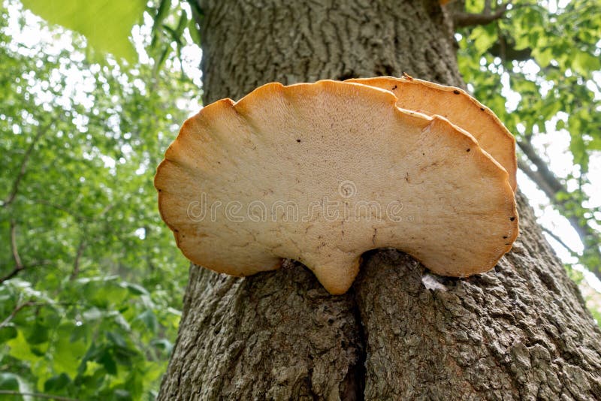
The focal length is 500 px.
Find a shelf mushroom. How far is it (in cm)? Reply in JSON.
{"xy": [332, 185], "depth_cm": 40.9}
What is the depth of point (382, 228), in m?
0.423
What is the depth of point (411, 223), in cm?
41.9
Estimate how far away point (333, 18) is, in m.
0.589
